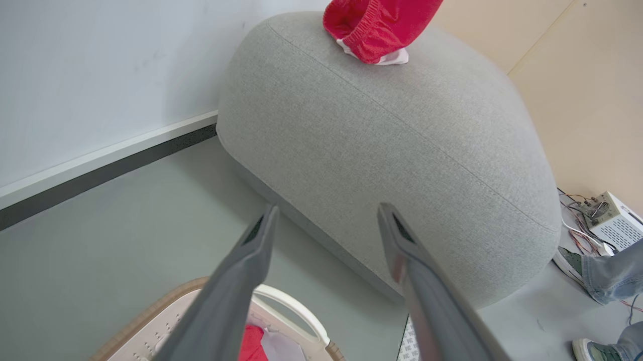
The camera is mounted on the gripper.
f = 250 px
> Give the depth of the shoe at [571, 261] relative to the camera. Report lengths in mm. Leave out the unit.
816
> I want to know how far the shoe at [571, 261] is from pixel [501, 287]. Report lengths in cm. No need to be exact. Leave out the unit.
82
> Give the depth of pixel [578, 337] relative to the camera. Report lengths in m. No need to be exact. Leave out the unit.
0.65
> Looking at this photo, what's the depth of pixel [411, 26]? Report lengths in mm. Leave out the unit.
298
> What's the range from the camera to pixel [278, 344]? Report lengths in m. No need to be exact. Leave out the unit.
0.31
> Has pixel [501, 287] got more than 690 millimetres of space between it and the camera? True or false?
False
